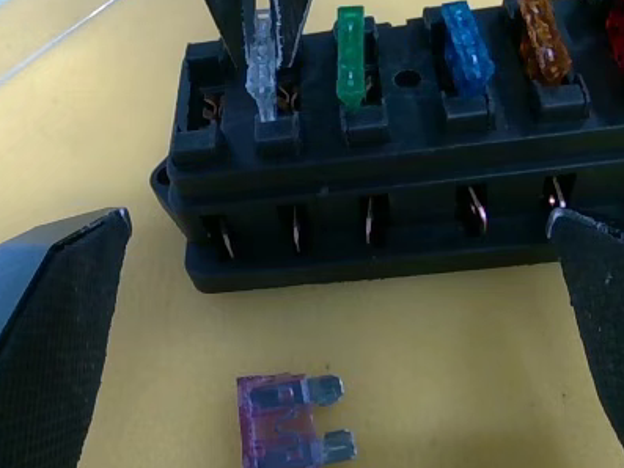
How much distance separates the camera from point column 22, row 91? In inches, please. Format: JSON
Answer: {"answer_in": 6.7}
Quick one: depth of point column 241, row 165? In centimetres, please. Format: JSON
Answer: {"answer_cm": 10.8}
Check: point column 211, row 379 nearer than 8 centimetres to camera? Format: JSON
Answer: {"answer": false}
